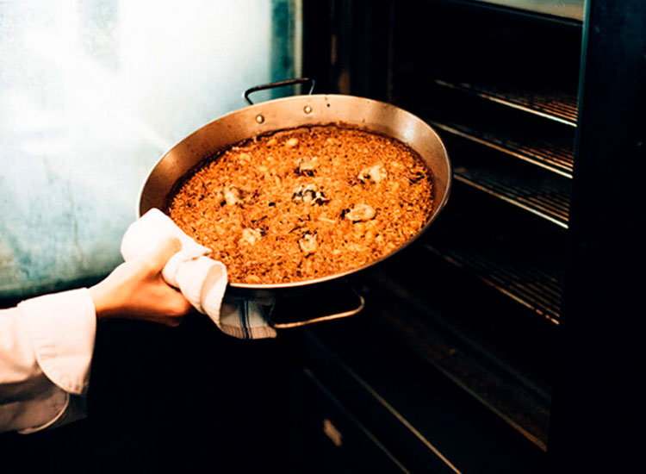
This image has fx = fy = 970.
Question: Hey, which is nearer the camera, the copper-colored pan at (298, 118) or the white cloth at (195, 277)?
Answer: The nearer one is the white cloth.

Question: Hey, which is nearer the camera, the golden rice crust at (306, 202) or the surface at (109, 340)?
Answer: The nearer one is the golden rice crust at (306, 202).

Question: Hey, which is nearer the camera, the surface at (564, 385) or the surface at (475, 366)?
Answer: The nearer one is the surface at (564, 385).

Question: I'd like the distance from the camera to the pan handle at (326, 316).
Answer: 4.0 ft, roughly.

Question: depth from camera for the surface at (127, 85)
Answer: 4.5 ft or so.

